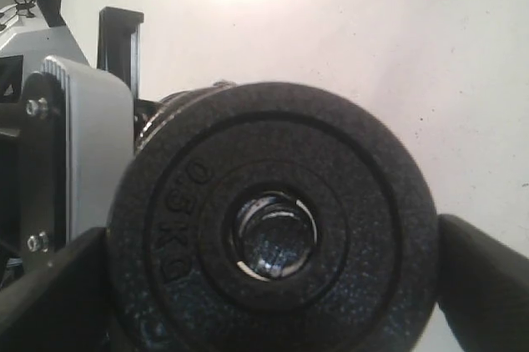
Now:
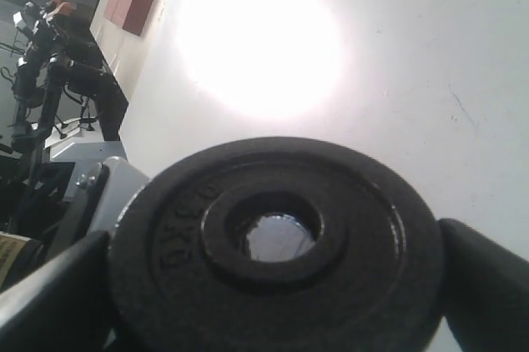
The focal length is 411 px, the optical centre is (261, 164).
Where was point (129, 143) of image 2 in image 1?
[75, 26]
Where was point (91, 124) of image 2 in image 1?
[30, 10]
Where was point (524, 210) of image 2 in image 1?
[518, 23]
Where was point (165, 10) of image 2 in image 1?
out of view
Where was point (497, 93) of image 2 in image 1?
out of view
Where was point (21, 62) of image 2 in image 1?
out of view
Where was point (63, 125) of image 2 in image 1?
out of view
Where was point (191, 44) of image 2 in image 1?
out of view
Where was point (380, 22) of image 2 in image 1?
out of view
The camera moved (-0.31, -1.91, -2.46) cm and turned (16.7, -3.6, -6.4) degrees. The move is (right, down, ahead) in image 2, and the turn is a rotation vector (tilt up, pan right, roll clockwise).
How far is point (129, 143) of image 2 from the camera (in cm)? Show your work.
In image 1: (75, 26)
Lens distortion: small
With the camera's turn undone = (75, 26) rotated by (-16.7, 3.6, 6.4) degrees = (124, 136)
Parallax in y = 136 - 143 = -7 px, too small to triangulate
Depth ~ 93.4 cm
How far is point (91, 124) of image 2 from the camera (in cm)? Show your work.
In image 1: (30, 10)
Lens distortion: small
With the camera's turn undone = (30, 10) rotated by (-16.7, 3.6, 6.4) degrees = (87, 118)
Parallax in y = 118 - 124 = -6 px, too small to triangulate
Depth ~ 178.5 cm
